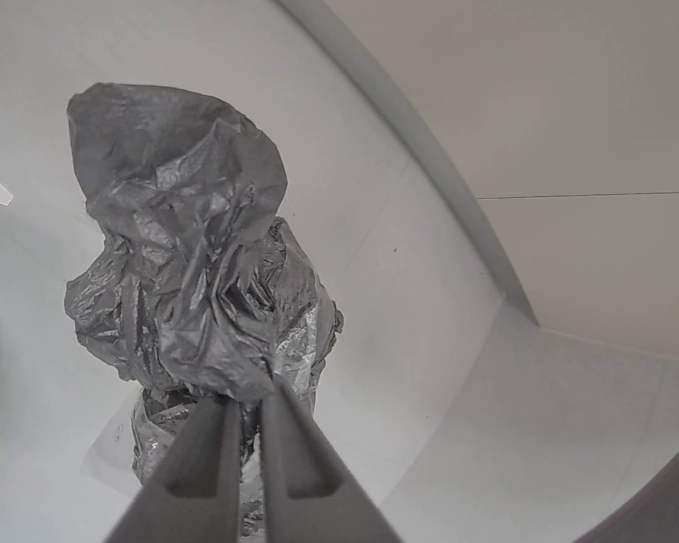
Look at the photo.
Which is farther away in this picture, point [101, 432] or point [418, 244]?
point [418, 244]
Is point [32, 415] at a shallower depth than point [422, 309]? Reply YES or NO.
YES
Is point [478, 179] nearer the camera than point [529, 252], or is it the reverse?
point [478, 179]
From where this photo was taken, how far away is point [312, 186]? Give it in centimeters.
42.0 cm
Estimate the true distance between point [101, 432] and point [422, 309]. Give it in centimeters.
54.3 cm
